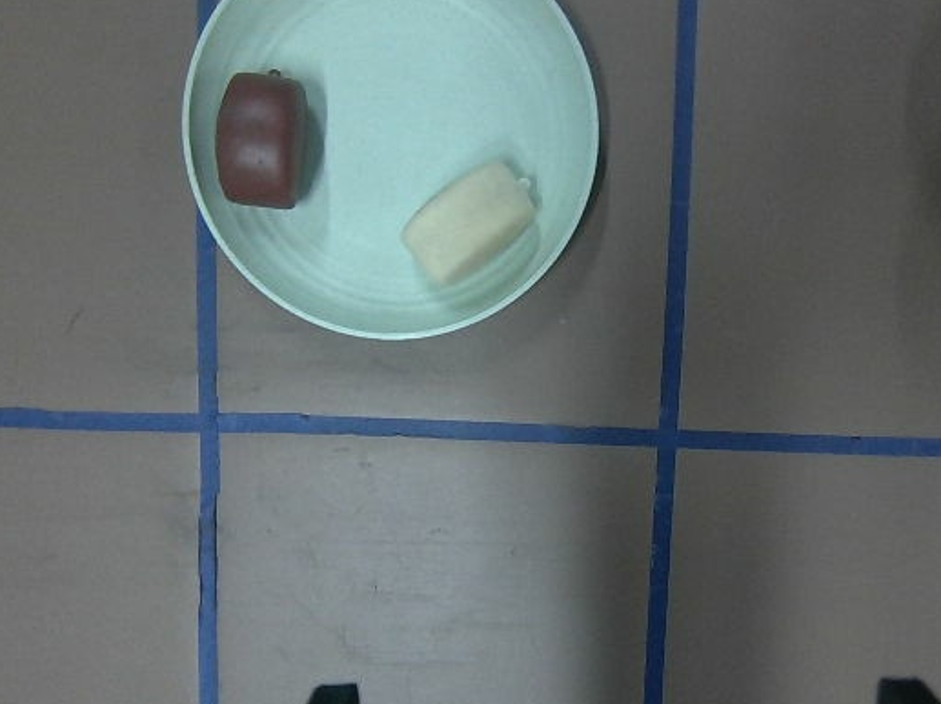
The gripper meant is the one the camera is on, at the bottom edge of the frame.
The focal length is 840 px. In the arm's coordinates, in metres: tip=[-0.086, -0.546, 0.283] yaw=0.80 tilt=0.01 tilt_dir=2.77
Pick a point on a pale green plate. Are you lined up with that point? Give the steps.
Pale green plate: pixel (439, 68)
Where the gripper would land: (574, 458)
Offset right in the picture ≈ -0.066 m
Offset up in the picture ≈ 0.199 m
Picture right, in the arm's axes = (cos(yaw), sin(yaw)) = (cos(0.80), sin(0.80)) = (0.697, 0.717)
Picture up, in the arm's axes = (-sin(yaw), cos(yaw)) = (-0.717, 0.697)
Move = offset right × picture right + offset up × picture up = -0.066 × (0.697, 0.717) + 0.199 × (-0.717, 0.697) = (-0.189, 0.091) m
New position = tip + move = (-0.086, -0.546) + (-0.189, 0.091) = (-0.275, -0.455) m
Length of the move = √((-0.189)² + 0.091²) = 0.210 m
Lined up (within 0.02 m)? 0.210 ≥ 0.02, so no
